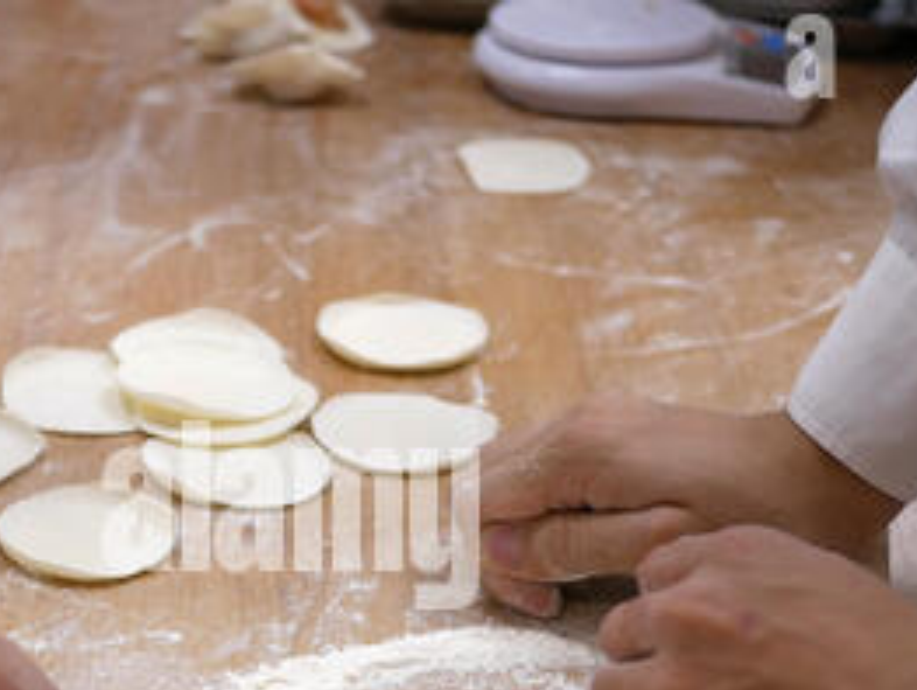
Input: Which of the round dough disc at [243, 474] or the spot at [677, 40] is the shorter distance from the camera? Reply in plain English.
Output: The round dough disc at [243, 474], I think.
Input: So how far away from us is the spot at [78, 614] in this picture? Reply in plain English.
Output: It's roughly 1033 mm from the lens.
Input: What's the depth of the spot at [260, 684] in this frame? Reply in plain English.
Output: It's 993 mm away.
